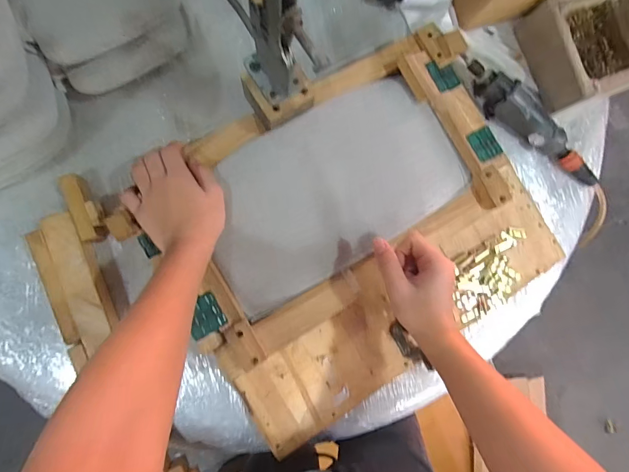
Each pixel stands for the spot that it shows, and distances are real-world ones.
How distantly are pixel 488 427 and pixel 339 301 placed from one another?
21.9cm

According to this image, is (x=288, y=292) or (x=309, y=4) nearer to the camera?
(x=288, y=292)

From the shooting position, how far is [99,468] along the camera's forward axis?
0.722 feet

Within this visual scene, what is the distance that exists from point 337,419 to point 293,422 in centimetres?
7.2

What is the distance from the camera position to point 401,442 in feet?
1.93

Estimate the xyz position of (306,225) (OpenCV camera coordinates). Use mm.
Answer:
(-11, -13, 479)

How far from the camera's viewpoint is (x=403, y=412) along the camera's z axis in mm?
571

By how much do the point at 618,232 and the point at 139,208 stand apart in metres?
1.90

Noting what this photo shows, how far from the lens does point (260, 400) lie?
0.52m

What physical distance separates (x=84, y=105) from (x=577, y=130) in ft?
2.58

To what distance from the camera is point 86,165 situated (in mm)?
520

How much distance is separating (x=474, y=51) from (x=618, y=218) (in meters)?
1.52

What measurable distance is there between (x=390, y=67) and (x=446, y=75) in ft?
0.28

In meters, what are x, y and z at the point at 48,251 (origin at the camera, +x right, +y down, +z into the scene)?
(-0.339, 0.020, 0.471)

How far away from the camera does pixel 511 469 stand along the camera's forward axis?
0.33 meters

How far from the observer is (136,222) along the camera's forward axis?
0.45 meters

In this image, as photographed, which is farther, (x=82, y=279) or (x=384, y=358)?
(x=384, y=358)

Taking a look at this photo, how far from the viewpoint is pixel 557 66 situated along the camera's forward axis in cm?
58.7

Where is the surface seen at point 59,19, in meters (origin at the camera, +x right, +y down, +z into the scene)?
(-0.298, -0.253, 0.432)

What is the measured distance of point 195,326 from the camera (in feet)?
1.54

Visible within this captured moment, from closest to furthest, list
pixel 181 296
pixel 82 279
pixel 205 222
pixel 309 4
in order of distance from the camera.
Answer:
pixel 181 296
pixel 205 222
pixel 82 279
pixel 309 4

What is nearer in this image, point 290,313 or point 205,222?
point 205,222

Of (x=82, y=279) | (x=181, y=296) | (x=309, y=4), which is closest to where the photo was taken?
(x=181, y=296)
